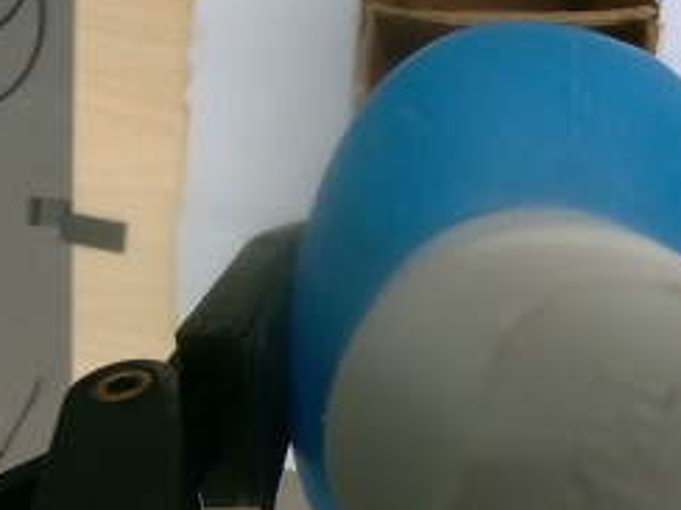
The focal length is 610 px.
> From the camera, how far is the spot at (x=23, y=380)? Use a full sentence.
The range from the camera to the spot at (x=23, y=380) is 128.2 cm.
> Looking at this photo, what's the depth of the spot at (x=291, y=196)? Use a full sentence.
The depth of the spot at (x=291, y=196) is 39.5 cm.
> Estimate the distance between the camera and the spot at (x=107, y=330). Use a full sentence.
The spot at (x=107, y=330) appears at a camera distance of 45.5 cm.
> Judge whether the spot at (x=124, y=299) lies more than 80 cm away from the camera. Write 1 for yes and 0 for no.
0
